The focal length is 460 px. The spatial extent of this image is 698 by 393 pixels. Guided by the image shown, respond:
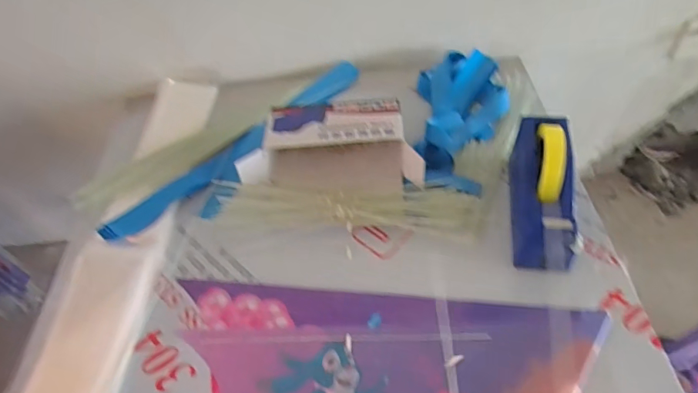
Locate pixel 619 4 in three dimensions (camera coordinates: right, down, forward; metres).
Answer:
(0.514, -0.365, 0.871)

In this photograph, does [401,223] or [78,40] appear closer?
[401,223]

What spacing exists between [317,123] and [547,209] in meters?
0.346

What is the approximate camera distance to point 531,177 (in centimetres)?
59.7

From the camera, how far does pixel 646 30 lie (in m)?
0.914

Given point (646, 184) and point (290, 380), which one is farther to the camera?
point (646, 184)

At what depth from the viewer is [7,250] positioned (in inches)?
44.56

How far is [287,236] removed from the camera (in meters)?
0.661

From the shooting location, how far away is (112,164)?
2.665ft

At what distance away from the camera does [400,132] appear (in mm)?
675

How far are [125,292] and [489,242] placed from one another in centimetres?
49.9

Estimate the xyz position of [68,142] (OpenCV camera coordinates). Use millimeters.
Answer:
(-724, -138, 1187)

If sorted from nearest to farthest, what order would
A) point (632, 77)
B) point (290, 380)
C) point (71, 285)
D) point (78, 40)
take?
point (290, 380)
point (71, 285)
point (632, 77)
point (78, 40)

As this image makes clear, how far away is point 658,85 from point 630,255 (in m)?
0.393

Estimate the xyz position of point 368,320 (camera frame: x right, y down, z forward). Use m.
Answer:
(0.025, 0.158, 0.588)

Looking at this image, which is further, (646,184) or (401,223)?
(646,184)

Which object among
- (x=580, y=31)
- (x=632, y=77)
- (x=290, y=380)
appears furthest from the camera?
(x=632, y=77)

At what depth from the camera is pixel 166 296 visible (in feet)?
2.060

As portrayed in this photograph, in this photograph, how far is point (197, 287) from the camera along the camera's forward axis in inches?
25.03

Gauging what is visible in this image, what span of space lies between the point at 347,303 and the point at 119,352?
29.3cm

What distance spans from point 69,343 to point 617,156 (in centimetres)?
123.7

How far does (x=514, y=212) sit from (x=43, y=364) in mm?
647

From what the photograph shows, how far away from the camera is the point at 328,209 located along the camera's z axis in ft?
2.203
